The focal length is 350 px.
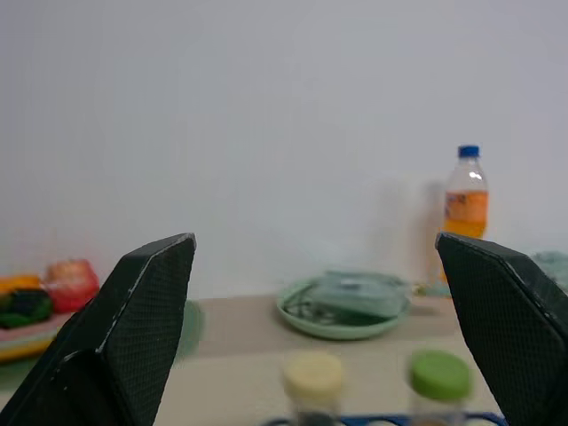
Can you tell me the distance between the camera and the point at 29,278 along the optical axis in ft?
1.734

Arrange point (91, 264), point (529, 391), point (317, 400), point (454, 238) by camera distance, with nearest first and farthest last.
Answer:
1. point (529, 391)
2. point (454, 238)
3. point (317, 400)
4. point (91, 264)

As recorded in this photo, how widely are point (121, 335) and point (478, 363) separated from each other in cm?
7.8

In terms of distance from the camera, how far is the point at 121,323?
61mm

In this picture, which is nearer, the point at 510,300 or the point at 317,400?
the point at 510,300

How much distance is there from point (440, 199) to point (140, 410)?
2.093 ft

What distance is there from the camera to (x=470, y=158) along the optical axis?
54.8 cm

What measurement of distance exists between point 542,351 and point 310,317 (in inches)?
17.56

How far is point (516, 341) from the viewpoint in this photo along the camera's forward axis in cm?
6.8

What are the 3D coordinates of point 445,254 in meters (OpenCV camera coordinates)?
(0.045, 0.011, 0.098)

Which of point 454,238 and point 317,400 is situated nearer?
point 454,238

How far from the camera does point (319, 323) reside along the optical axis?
479mm

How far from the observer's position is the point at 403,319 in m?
0.518

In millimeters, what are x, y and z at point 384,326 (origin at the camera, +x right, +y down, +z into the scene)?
(129, 144, 451)

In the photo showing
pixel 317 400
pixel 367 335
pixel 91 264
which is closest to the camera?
pixel 317 400

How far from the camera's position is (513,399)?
0.070m

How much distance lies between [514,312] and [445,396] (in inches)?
5.56

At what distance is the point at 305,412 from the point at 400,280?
37.6cm

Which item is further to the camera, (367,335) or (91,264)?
(91,264)

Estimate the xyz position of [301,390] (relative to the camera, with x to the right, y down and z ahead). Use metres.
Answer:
(0.009, 0.093, 0.185)

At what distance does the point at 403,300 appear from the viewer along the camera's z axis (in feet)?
1.603

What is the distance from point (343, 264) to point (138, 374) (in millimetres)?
576

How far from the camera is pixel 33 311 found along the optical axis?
1.474 feet
